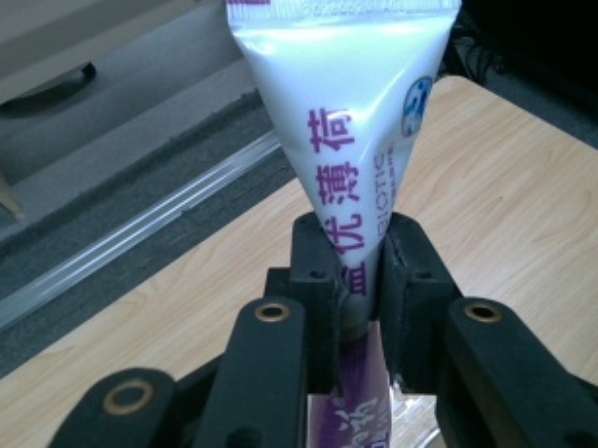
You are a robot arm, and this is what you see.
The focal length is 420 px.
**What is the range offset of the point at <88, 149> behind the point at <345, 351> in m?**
1.36 m

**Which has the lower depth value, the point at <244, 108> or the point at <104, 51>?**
the point at <104, 51>

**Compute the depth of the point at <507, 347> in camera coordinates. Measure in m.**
0.06 m

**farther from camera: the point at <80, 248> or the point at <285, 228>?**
the point at <80, 248>

